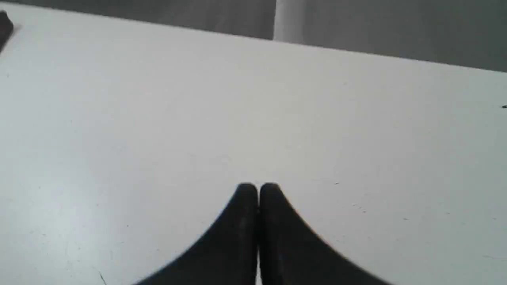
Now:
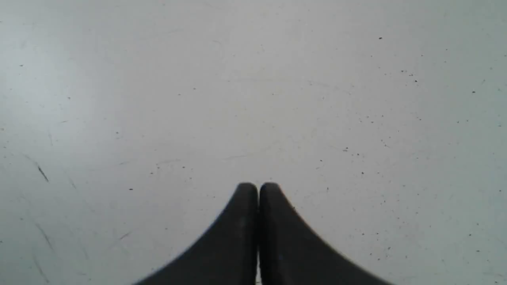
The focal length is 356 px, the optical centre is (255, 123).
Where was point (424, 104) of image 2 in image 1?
[372, 225]
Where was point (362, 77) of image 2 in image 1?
[326, 207]
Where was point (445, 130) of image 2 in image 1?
[389, 244]
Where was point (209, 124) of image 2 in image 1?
hidden
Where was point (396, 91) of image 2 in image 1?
[351, 216]
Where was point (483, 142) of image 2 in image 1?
[418, 253]
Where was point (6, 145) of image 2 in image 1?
[75, 259]
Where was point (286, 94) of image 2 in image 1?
hidden
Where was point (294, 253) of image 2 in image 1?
on the gripper
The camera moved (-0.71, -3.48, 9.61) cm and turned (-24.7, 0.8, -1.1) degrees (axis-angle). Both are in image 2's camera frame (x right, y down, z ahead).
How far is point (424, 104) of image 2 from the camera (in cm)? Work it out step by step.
In image 1: (372, 225)
Lens distortion: small
Without the rotation = (372, 225) rotated by (24.7, -0.8, 1.1) degrees = (363, 70)
Disparity in x = 363 - 424 = -61 px
Pixels from centre = 363 - 255 = 108 px
Depth = (focal length * move right - pixels from centre * move ahead) / disparity = (356 * (-0.71) - 108 * 9.61) / (-61) = (-252.76 - 1037.88) / (-61) = -1290.64 / (-61) = 21.2 cm
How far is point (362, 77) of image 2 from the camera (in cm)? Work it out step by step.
In image 1: (326, 207)
Lens distortion: small
Without the rotation = (326, 207) rotated by (24.7, -0.8, 1.1) degrees = (320, 52)
Disparity in x = 320 - 362 = -42 px
Pixels from centre = 320 - 255 = 65 px
Depth = (focal length * move right - pixels from centre * move ahead) / disparity = (356 * (-0.71) - 65 * 9.61) / (-42) = (-252.76 - 624.65) / (-42) = -877.41 / (-42) = 20.9 cm
